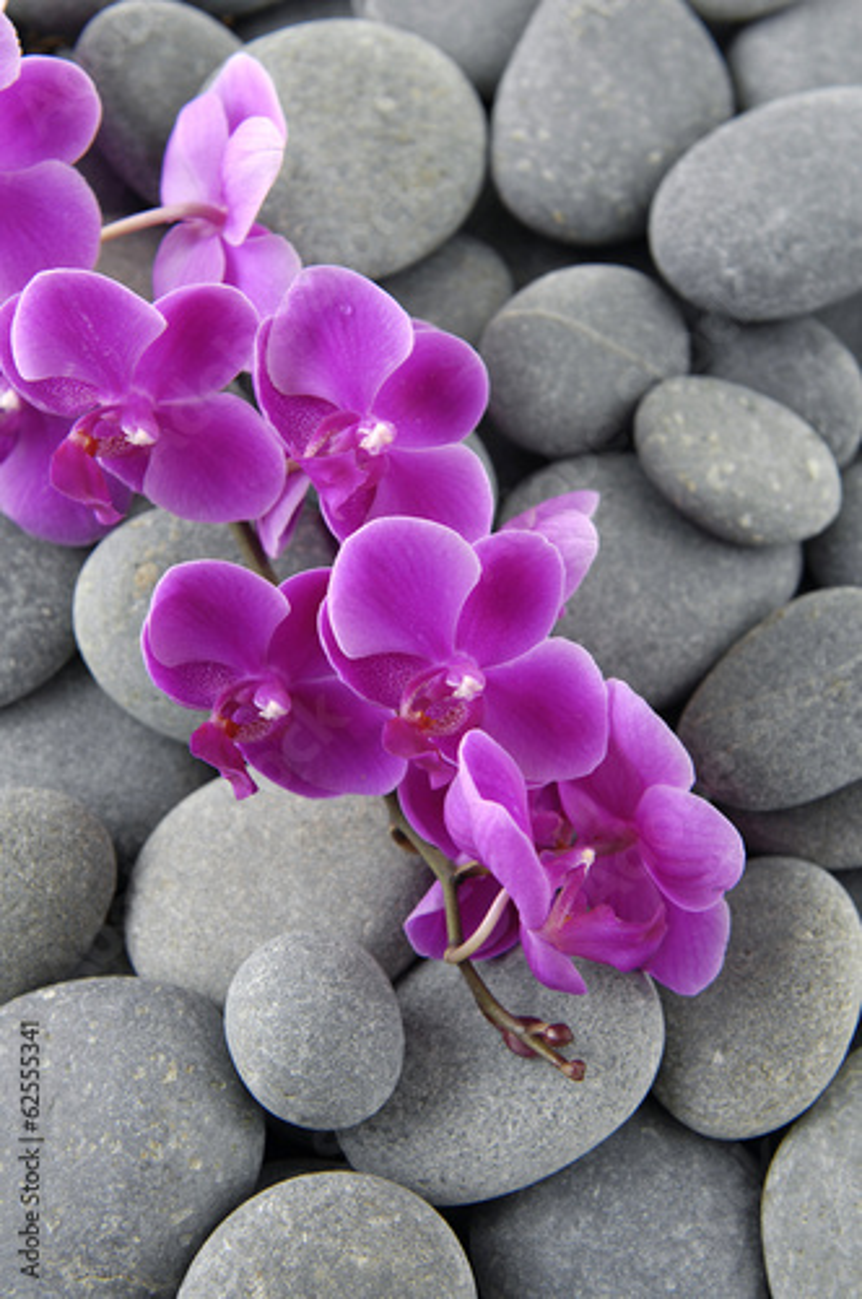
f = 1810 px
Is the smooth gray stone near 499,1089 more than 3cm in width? Yes
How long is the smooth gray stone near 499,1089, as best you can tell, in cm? About 7.6cm
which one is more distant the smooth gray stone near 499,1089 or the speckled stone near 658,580 The speckled stone
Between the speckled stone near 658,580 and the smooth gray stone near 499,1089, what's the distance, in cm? About 13.7cm
